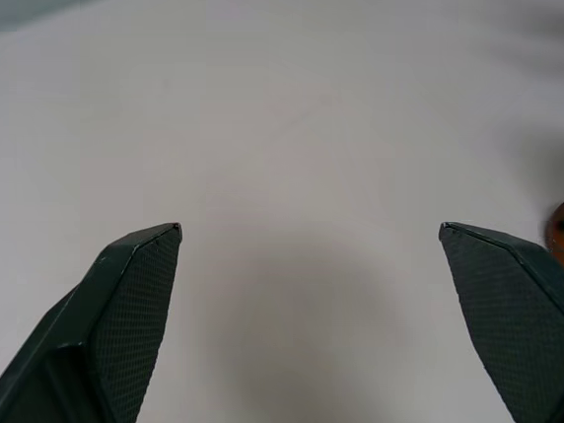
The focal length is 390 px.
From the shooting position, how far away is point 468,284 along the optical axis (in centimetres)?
9.2

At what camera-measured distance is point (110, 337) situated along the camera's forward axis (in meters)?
0.06

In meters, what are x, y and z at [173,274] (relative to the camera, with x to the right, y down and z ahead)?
(-0.027, 0.016, 0.097)

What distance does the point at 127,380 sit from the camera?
6.8 cm

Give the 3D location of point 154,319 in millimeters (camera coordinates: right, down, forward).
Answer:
(-27, 23, 82)

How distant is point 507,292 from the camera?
0.250 ft

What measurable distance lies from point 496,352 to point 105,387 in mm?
74

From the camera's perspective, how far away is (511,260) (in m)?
0.07

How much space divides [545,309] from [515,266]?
0.01 meters

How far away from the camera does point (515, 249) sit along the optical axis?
77 mm

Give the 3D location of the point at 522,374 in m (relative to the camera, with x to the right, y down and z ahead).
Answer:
(0.044, 0.030, 0.071)

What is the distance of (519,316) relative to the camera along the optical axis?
72 mm

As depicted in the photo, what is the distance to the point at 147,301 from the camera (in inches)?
3.06

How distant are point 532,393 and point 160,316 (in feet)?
0.24

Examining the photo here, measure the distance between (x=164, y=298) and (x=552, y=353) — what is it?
0.248ft

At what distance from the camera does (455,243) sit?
0.324 ft

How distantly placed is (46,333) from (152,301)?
25 millimetres
